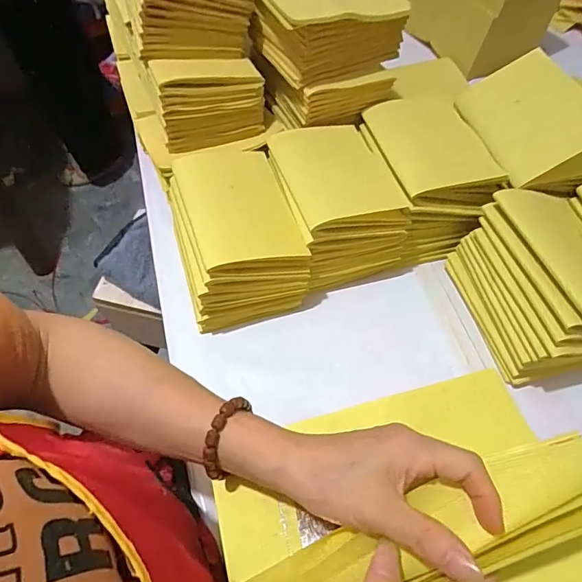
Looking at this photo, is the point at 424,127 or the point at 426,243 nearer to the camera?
the point at 426,243

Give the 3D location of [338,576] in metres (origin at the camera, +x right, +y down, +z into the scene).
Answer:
(0.026, 0.157, 0.258)

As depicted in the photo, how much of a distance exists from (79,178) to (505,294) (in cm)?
182.0

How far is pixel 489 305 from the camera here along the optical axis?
515 millimetres

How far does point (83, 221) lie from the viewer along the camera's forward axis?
172.7cm

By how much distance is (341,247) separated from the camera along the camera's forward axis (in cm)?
50.0

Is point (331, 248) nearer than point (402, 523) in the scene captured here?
No

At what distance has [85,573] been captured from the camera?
169 millimetres

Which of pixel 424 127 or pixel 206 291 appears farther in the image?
pixel 424 127

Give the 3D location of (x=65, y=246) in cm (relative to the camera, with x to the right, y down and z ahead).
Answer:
(-83.3, -16.6, 173.6)

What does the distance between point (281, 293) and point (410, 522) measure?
29.5 centimetres

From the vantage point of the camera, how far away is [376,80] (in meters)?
0.572

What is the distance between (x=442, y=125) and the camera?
0.628 m

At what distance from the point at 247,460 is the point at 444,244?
389 millimetres

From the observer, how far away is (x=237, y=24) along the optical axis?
52.6cm

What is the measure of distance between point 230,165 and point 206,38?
0.139 metres

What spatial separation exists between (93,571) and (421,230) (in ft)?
1.517

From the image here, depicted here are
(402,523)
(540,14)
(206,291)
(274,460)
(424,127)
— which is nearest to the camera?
(402,523)

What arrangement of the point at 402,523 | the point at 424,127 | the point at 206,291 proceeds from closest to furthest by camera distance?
the point at 402,523
the point at 206,291
the point at 424,127

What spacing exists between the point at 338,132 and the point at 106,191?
1.544 meters

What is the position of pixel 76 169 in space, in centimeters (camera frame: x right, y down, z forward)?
(-86.3, -49.0, 188.9)

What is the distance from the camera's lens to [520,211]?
48.4 cm

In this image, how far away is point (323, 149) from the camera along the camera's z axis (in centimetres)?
55.7
